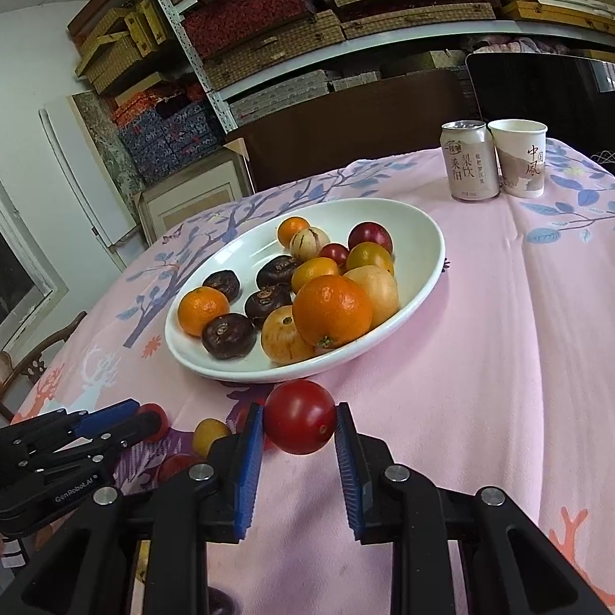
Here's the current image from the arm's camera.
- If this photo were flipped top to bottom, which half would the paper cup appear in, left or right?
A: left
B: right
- B
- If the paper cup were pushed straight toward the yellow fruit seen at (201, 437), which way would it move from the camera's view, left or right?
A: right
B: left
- B
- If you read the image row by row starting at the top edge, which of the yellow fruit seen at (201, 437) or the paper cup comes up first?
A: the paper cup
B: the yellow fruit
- A
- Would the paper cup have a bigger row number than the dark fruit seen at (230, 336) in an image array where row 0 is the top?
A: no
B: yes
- A
